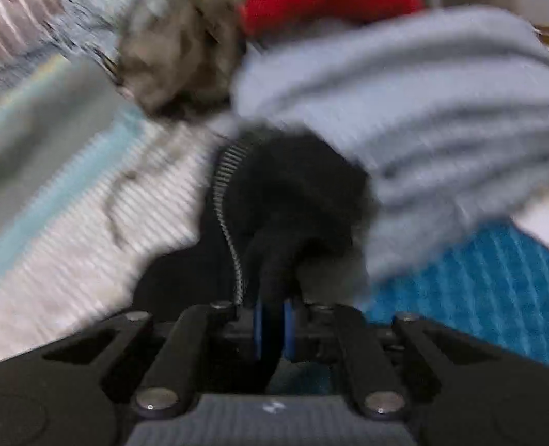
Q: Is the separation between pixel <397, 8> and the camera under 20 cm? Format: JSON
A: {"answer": false}
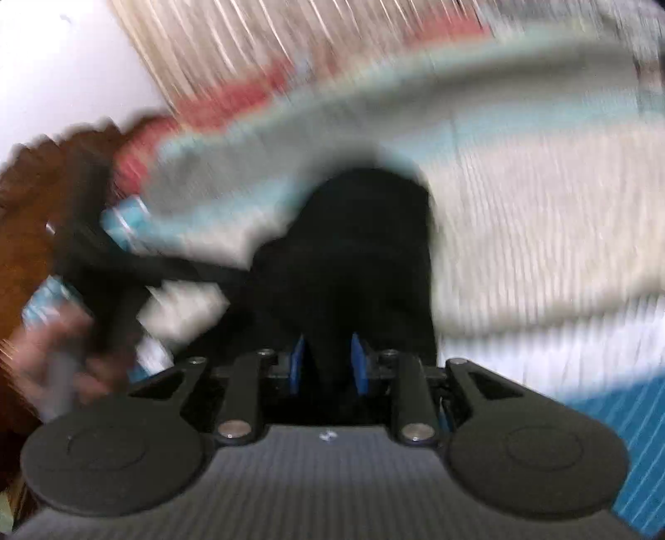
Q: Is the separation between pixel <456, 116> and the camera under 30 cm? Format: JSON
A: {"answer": false}
